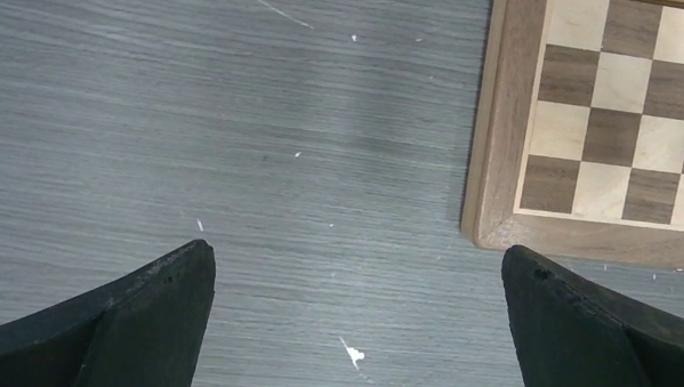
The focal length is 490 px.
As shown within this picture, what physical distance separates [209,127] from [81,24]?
0.09 metres

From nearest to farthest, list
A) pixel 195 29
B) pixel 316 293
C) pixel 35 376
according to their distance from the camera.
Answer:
pixel 35 376 < pixel 195 29 < pixel 316 293

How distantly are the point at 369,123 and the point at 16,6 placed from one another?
0.20m

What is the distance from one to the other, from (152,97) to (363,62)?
119 mm

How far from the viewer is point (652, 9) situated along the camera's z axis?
10.03 inches

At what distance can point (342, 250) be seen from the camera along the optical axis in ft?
0.97

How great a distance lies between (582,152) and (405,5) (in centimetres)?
12.8

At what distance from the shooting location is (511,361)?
1.016ft

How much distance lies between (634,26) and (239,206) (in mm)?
239

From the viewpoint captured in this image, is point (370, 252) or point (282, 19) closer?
point (282, 19)

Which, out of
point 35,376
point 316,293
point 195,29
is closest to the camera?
point 35,376

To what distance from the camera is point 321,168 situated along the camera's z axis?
0.29 m

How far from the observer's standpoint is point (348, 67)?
280mm

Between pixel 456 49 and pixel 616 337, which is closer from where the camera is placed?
pixel 616 337

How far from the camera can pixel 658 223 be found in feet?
0.90

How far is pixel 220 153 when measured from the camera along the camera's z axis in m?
0.28

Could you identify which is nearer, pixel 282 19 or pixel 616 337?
pixel 616 337

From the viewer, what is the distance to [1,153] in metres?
0.28

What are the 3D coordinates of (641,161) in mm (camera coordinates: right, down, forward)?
(168, -18, 267)

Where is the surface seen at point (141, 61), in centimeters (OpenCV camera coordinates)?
(-11.0, -7.3, 27.5)

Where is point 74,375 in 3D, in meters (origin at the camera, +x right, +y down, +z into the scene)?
(-0.043, 0.029, 0.080)

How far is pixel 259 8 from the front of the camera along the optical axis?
273mm
